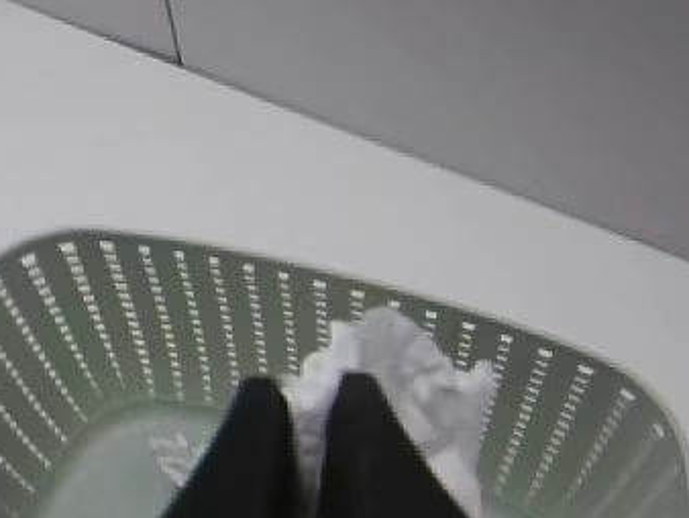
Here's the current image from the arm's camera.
The spot at (471, 260) appears at a camera distance of 0.423 m.
The camera is separated from the spot at (96, 100) by 0.499 m.
Of the spot at (243, 3) and the basket at (72, 335), the one nearer the lens is the basket at (72, 335).
Along the camera's viewing axis, the spot at (39, 80) is 0.512 m out.
